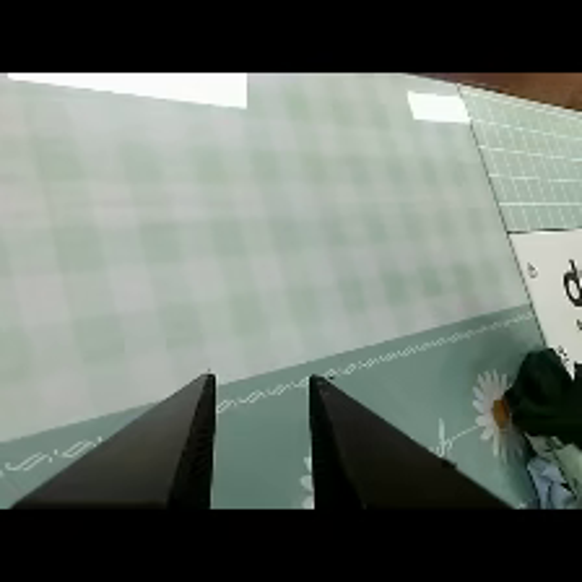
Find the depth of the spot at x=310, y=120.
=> Somewhere near 746 millimeters.
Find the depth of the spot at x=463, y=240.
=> Somewhere near 891 millimeters.
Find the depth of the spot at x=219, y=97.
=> Somewhere near 660 millimeters.
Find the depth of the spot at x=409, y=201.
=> Somewhere near 830 millimeters.
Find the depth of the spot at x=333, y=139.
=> Somewhere near 764 millimeters.
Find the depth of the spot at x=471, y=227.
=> Somewhere near 914 millimeters.
